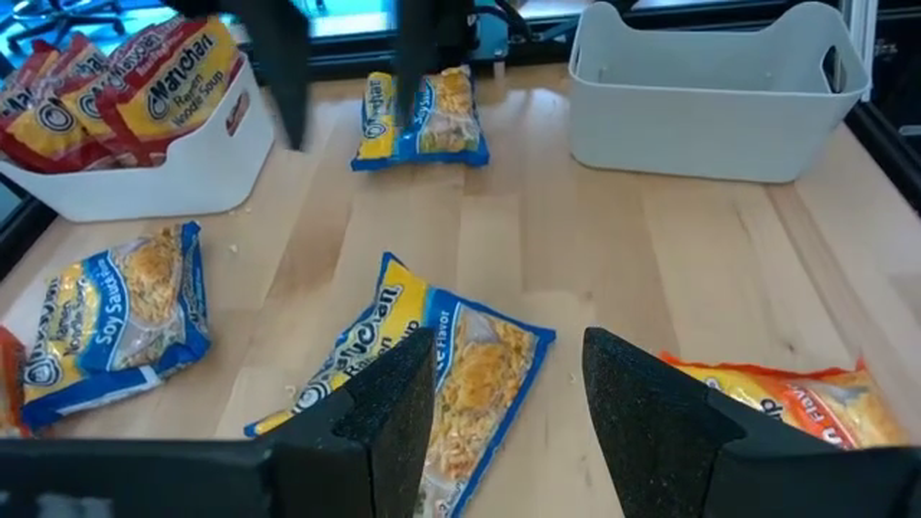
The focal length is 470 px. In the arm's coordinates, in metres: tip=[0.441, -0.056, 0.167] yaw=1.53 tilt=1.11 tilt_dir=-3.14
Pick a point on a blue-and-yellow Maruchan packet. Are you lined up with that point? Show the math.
Blue-and-yellow Maruchan packet: at (442, 137)
Where the gripper would land, going straight down: below the picture
Offset right in the picture ~ -0.041 m
Offset up in the picture ~ 0.293 m
Picture right, in the arm's axes = (cos(yaw), sin(yaw)) = (cos(1.53), sin(1.53)) = (0.041, 0.999)
Picture up, in the arm's axes = (-sin(yaw), cos(yaw)) = (-0.999, 0.041)
Move = offset right * picture right + offset up * picture up = -0.041 * (0.041, 0.999) + 0.293 * (-0.999, 0.041) = (-0.294, -0.029) m
Goal = tip + move = (0.441, -0.056) + (-0.294, -0.029) = (0.147, -0.085) m
Distance to move = sqrt((-0.294)**2 + (-0.029)**2) = 0.295 m
Lined up (within 0.02 m)? 0.295 >= 0.02, so no
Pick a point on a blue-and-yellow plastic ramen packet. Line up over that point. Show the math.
Blue-and-yellow plastic ramen packet: at (123, 323)
Where the gripper would land, going straight down: below the picture
Offset right in the picture ~ -0.254 m
Offset up in the picture ~ 0.124 m
Picture right, in the arm's axes = (cos(yaw), sin(yaw)) = (cos(1.53), sin(1.53)) = (0.041, 0.999)
Picture up, in the arm's axes = (-sin(yaw), cos(yaw)) = (-0.999, 0.041)
Move = offset right * picture right + offset up * picture up = -0.254 * (0.041, 0.999) + 0.124 * (-0.999, 0.041) = (-0.134, -0.249) m
Goal = tip + move = (0.441, -0.056) + (-0.134, -0.249) = (0.307, -0.305) m
Distance to move = sqrt((-0.134)**2 + (-0.249)**2) = 0.283 m
Lined up before the move (within 0.02 m)? 0.283 >= 0.02, so no
